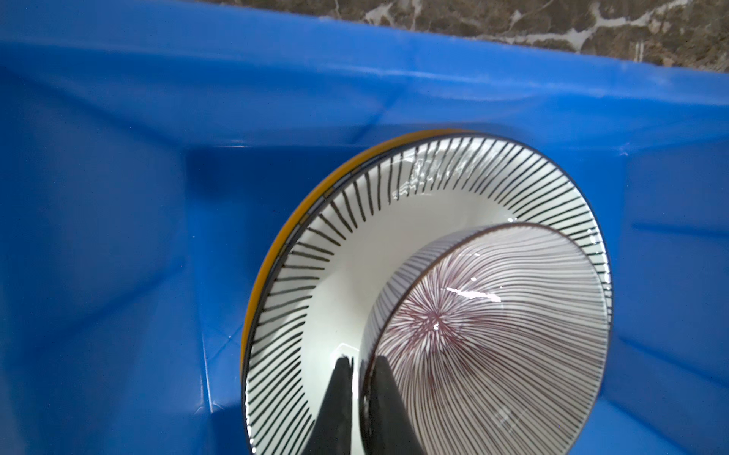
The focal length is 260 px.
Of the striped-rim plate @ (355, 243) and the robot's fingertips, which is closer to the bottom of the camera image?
the robot's fingertips
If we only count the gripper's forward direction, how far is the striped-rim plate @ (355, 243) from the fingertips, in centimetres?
approx. 4.9 centimeters
